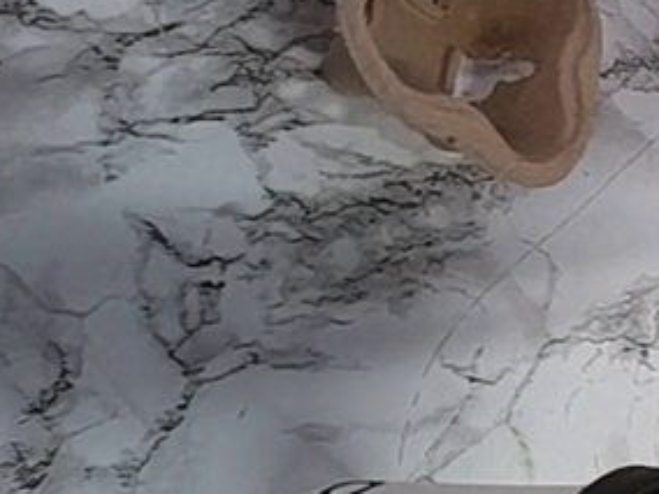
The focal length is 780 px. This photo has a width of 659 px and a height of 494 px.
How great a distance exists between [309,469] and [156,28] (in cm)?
13.6

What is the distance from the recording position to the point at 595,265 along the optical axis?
310 millimetres

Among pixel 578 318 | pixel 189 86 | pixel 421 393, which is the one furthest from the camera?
pixel 578 318

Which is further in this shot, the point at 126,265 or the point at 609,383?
the point at 609,383

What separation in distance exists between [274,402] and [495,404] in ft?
0.29

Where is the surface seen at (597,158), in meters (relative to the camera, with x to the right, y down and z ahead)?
(0.114, -0.039, 0.320)

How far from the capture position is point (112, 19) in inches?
8.20

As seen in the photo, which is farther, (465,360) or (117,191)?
(465,360)

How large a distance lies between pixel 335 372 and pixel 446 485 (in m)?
0.06

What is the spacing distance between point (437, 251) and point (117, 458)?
0.13 m

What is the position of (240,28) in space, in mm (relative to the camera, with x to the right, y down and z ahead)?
(-27, -66, 231)

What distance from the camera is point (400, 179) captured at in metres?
0.26

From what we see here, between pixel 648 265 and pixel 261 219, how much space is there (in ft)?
0.64

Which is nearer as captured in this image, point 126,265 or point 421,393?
point 126,265

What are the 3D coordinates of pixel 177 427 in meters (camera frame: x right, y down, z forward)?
(-0.041, 0.048, 0.205)

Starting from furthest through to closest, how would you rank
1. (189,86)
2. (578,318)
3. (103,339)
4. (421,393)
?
1. (578,318)
2. (421,393)
3. (189,86)
4. (103,339)

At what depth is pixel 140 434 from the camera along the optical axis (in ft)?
0.65

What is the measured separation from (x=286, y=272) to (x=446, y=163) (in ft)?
0.25

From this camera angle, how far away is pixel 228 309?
8.57 inches

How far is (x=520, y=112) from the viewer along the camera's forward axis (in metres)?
0.26

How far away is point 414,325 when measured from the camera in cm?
25.4

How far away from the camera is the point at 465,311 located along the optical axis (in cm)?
26.6

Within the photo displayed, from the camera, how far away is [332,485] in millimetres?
229
